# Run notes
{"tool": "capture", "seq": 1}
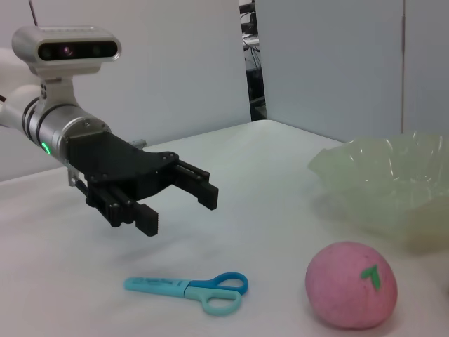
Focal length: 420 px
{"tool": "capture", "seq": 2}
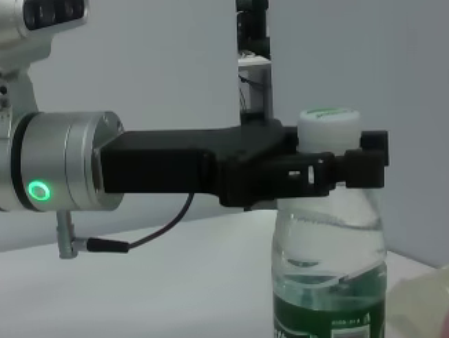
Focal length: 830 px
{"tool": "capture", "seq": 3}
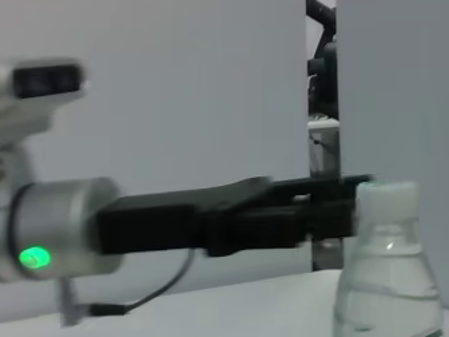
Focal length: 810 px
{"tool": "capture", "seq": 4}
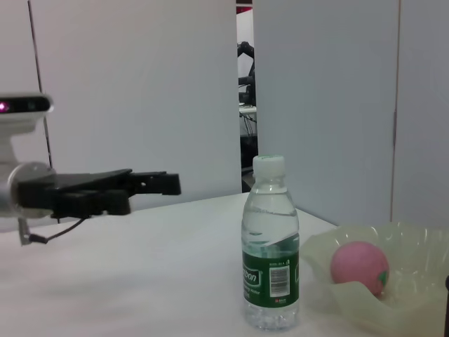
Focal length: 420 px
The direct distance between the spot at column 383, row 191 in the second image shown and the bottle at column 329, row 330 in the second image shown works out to 0.387 m.
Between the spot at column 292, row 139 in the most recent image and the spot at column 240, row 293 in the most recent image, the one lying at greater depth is the spot at column 292, row 139 in the most recent image.
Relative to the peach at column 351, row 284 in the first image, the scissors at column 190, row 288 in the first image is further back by 0.084 m.
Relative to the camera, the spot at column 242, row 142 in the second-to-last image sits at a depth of 0.917 m.
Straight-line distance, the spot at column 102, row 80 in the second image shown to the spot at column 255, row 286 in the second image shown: 0.297 m.
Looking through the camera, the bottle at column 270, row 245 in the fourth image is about 0.410 m away.
